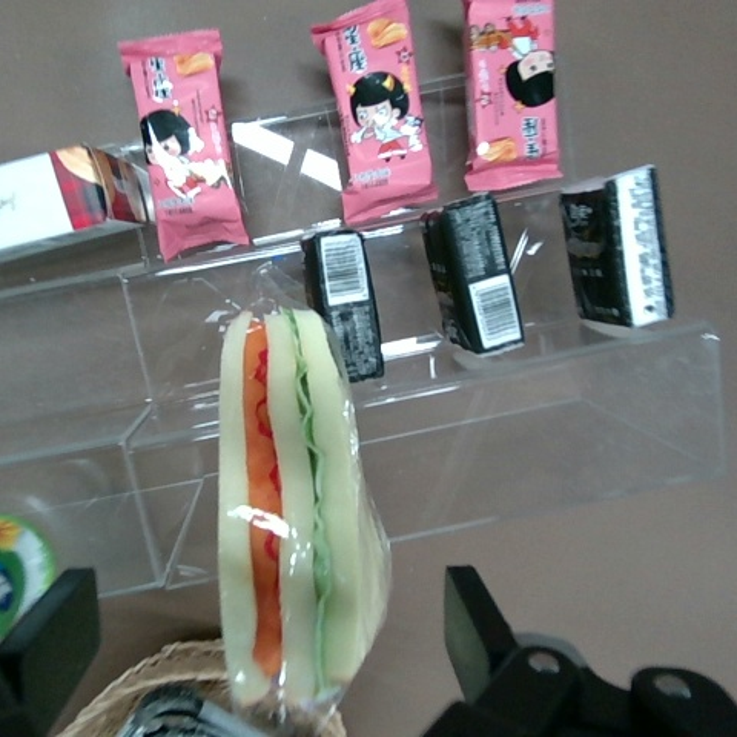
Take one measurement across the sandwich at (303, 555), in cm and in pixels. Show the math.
Actual size ~ 14.6 cm
Edge pixels: (303, 310), (303, 703)
Size in pixels = 703 - 310 = 393 px
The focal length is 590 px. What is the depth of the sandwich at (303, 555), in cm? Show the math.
Distance = focal length * actual size / size in pixels = 590 * 14.6 / 393 = 21.9 cm
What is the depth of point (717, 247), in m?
0.425
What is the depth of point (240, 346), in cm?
25.1
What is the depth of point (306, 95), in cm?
39.5
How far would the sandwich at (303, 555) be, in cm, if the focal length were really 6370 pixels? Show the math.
Distance = focal length * actual size / size in pixels = 6370 * 14.6 / 393 = 236.6 cm
